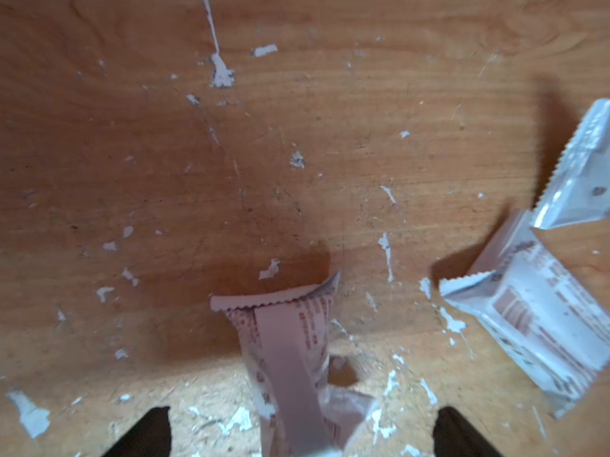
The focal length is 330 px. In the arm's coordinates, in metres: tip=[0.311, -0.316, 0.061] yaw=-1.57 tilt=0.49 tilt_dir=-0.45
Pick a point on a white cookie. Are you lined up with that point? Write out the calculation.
White cookie: at (291, 359)
Spot straight below the gripper: (289, 399)
Offset right in the picture ≈ 0.001 m
Offset up in the picture ≈ 0.012 m
Picture right, in the arm's axes = (cos(yaw), sin(yaw)) = (cos(-1.57), sin(-1.57)) = (0.001, -1.000)
Picture up, in the arm's axes = (-sin(yaw), cos(yaw)) = (1.000, 0.001)
Move = offset right × picture right + offset up × picture up = 0.001 × (0.001, -1.000) + 0.012 × (1.000, 0.001) = (0.012, -0.001) m
Goal = tip + move = (0.311, -0.316) + (0.012, -0.001) = (0.323, -0.317) m
Distance to move = √(0.012² + (-0.001)²) = 0.012 m
Lined up (within 0.02 m)? 0.012 < 0.02, so yes
